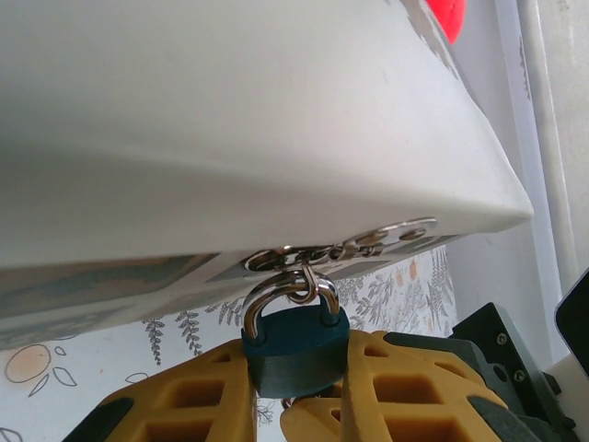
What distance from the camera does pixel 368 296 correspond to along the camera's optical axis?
322 mm

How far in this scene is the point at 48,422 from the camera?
0.12 metres

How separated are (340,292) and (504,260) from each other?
1.397 feet

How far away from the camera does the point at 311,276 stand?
0.259ft

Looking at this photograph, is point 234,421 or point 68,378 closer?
point 234,421

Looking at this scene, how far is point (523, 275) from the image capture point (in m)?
0.57

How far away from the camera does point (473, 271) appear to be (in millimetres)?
609

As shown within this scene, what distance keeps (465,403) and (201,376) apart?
0.05 meters

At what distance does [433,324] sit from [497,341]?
0.34 metres

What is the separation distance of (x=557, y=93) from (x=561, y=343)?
0.38 m

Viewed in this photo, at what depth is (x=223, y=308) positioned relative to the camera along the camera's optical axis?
189mm

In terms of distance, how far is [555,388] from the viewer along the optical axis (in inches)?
5.54

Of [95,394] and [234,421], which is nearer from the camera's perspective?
[234,421]

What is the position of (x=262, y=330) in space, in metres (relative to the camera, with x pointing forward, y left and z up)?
(0.083, 0.006, -0.025)

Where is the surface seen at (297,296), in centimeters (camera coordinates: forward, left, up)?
(8.2, -0.2, -1.7)

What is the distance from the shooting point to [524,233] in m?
0.56

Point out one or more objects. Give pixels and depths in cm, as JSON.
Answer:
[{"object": "padlock", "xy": [294, 344], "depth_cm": 8.2}]

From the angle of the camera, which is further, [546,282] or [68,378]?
[546,282]
